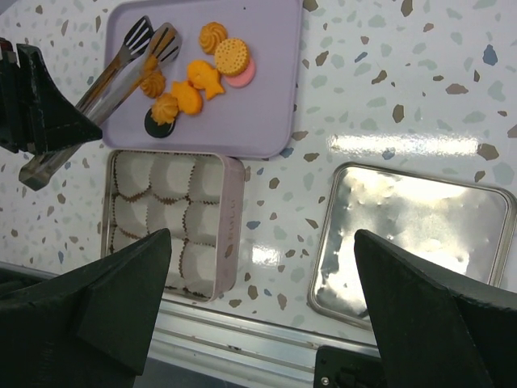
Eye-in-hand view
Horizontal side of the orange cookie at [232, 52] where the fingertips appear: right
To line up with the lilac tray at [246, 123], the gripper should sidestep left.
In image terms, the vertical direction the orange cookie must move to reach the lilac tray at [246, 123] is down.
